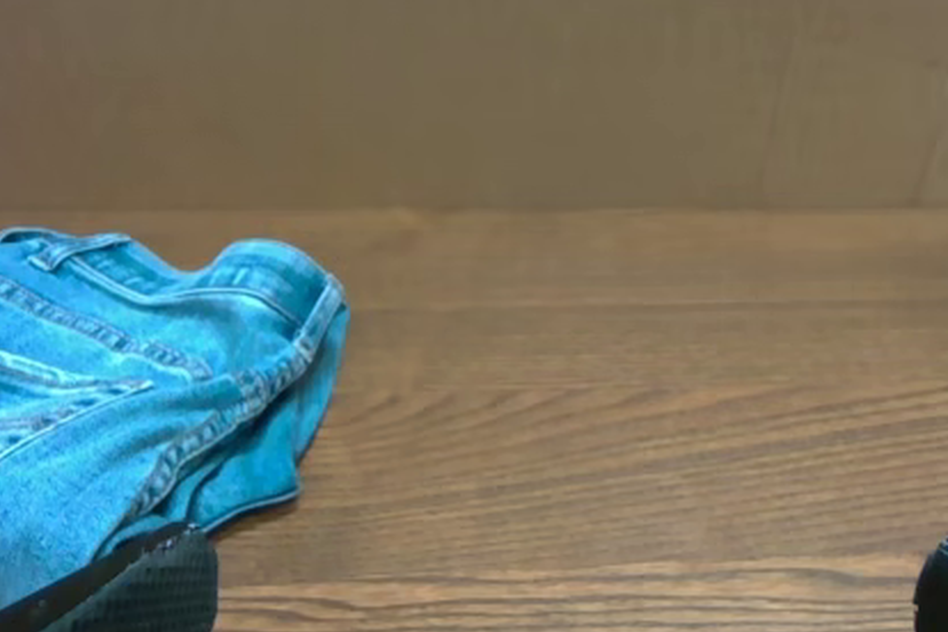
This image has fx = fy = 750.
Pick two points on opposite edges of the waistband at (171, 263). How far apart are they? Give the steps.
Physical span ≈ 18.4 cm
Edges: (5, 229), (339, 299)
Span in the image = √((339 - 5)² + (299 - 229)²) = 341 px
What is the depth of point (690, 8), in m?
0.545
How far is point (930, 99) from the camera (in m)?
0.601
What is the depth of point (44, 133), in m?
0.556
